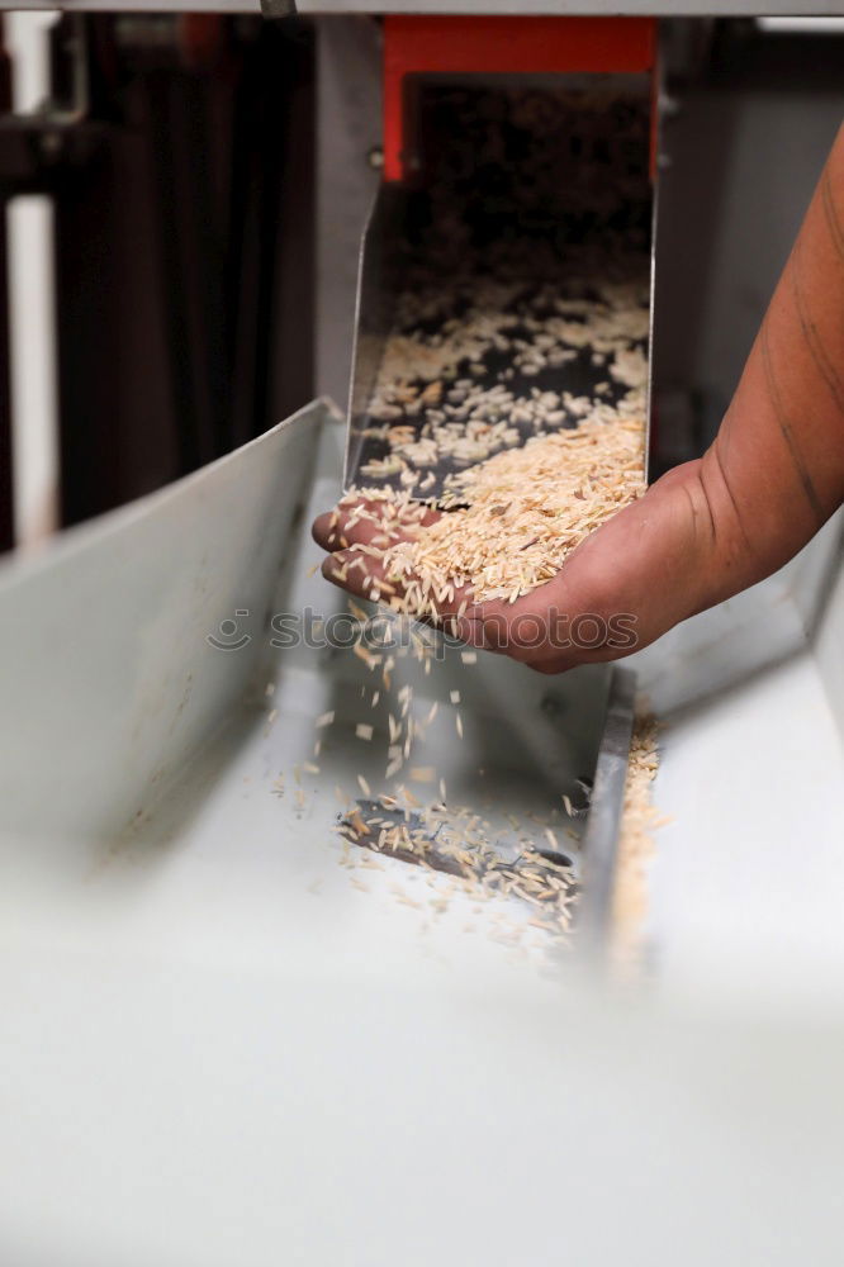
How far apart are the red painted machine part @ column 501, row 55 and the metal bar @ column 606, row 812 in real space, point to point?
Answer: 35.7 cm
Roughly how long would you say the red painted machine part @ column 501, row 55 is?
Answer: 12.8 cm
